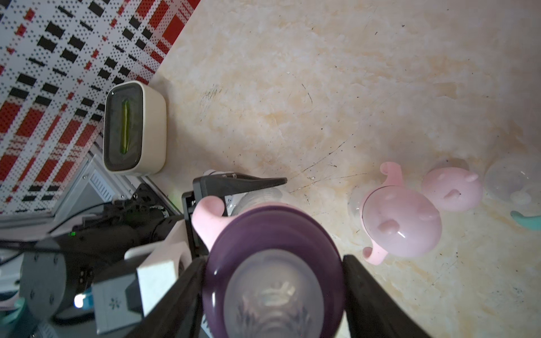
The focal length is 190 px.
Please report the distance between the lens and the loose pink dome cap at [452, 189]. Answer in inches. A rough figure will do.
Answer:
11 in.
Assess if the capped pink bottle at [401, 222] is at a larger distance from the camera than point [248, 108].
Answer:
No.
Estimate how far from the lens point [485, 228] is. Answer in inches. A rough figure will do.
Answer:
12 in.
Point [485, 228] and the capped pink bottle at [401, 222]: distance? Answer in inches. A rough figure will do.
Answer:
10 in.
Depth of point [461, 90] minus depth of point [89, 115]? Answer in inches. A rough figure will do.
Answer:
-6 in.
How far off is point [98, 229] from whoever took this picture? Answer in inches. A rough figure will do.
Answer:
7 in.
